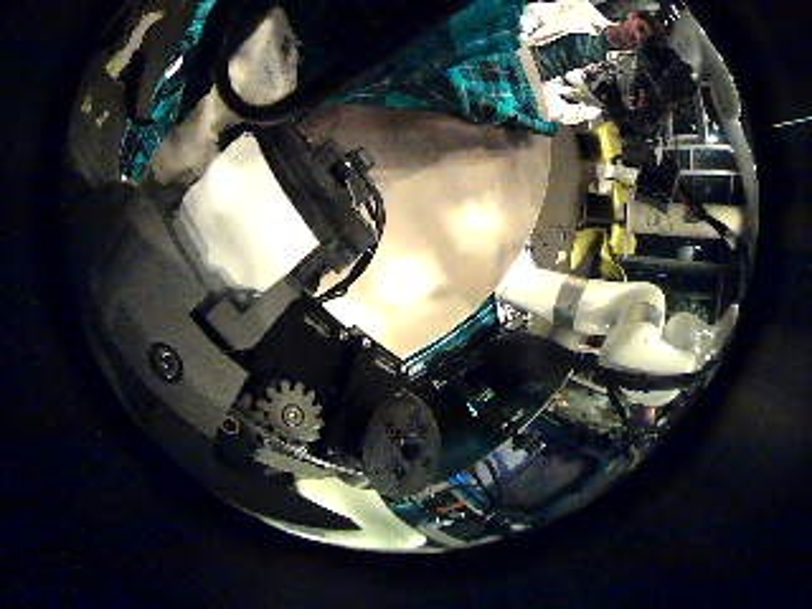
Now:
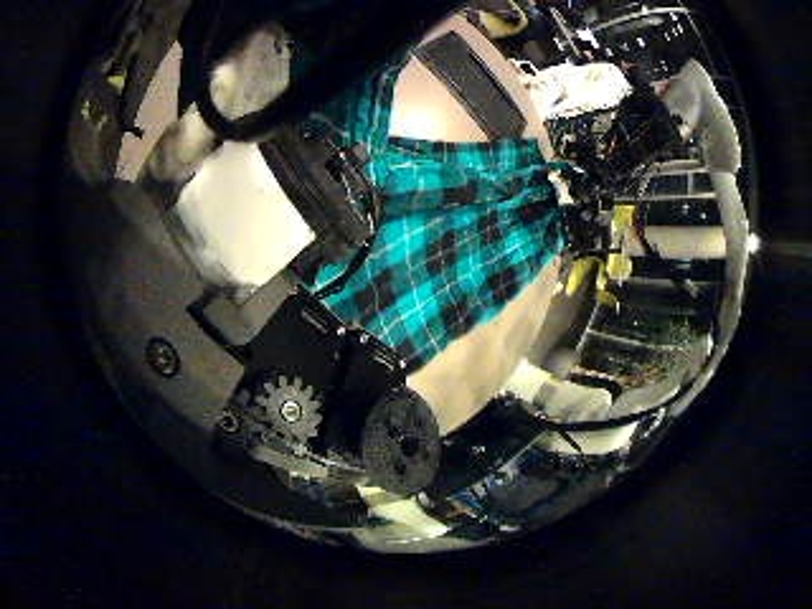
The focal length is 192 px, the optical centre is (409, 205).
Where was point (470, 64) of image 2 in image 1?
out of view
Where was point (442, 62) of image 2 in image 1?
out of view
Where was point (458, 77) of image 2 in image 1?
out of view
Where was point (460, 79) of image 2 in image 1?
out of view
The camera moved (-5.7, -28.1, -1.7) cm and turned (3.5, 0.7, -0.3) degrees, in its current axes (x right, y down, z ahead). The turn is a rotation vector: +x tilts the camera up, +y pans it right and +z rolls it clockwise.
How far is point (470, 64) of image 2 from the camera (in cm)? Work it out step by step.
Same point in image 1: out of view, so can't triangulate
Estimated depth ≈ 27.4 cm
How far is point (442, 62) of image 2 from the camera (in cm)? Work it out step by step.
Same point in image 1: out of view, so can't triangulate
Estimated depth ≈ 24.5 cm
